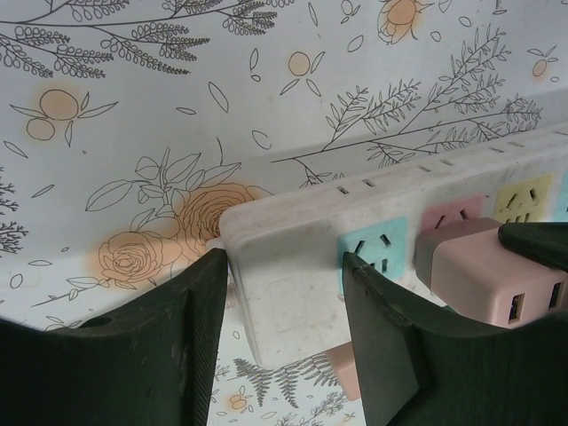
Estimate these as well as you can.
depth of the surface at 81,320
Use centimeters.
Somewhere near 15.8 cm.
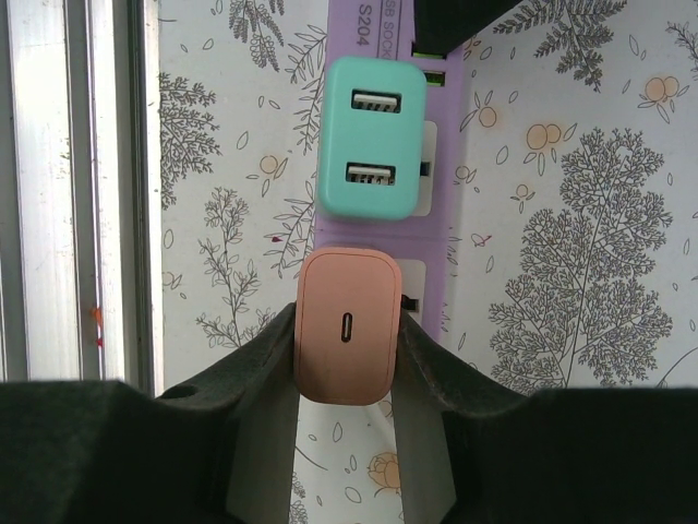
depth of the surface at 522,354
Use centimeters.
Somewhere near 19.7 cm.
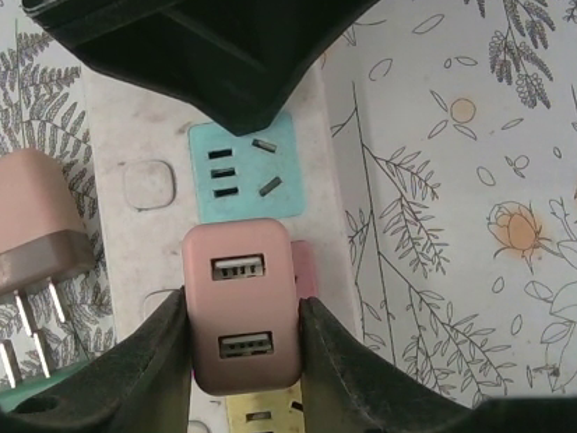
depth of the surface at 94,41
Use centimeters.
Somewhere near 11.1 cm.
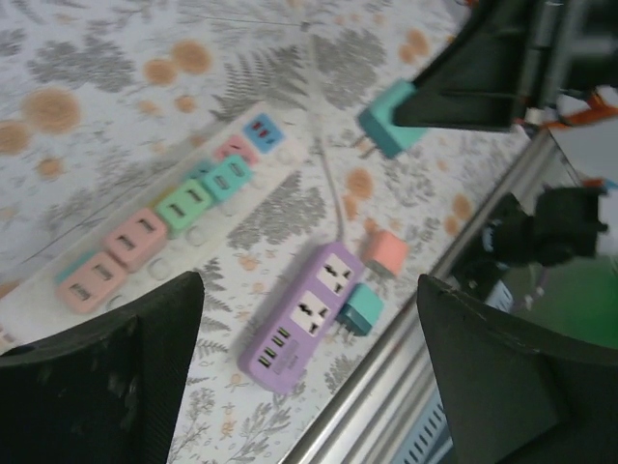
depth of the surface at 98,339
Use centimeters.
Somewhere near 8.1 cm.
